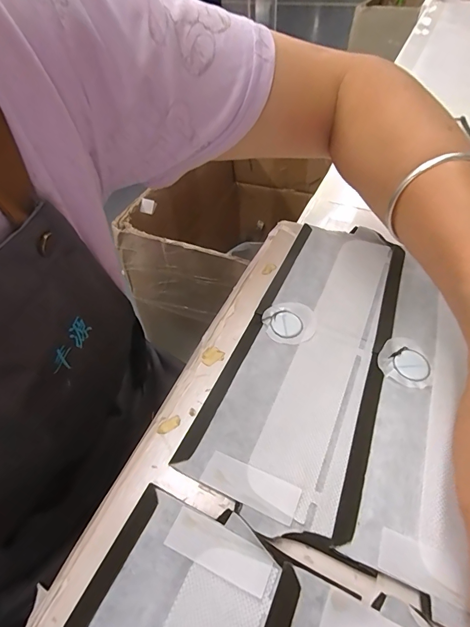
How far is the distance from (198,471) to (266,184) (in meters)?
0.65

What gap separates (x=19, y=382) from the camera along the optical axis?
21.0 cm

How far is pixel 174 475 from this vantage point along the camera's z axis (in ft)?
0.66

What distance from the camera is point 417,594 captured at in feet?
0.54

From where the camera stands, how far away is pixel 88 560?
17.6 centimetres

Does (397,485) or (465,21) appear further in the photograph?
(465,21)

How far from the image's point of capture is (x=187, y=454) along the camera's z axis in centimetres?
20.7

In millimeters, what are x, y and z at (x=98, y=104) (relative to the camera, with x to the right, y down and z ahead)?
(-77, -118, 214)

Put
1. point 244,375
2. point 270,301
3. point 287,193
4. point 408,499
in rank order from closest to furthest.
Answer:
1. point 408,499
2. point 244,375
3. point 270,301
4. point 287,193

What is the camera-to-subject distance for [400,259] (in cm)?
30.3

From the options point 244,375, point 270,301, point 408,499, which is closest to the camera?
point 408,499

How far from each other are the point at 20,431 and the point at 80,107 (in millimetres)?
191

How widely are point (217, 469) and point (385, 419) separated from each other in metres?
0.10

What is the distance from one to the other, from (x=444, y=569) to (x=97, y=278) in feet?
0.82

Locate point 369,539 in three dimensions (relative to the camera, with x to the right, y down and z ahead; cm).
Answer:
(6.3, 10.6, 17.8)

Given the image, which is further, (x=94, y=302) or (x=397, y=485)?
(x=94, y=302)

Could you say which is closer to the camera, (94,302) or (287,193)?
(94,302)

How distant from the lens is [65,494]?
1.016 ft

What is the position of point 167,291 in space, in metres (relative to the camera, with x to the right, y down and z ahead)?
(-0.093, -0.030, 0.523)

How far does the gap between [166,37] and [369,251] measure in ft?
0.68

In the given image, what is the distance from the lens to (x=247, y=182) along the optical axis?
75.9 centimetres

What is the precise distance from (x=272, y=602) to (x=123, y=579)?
2.63 inches

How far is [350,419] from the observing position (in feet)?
0.73
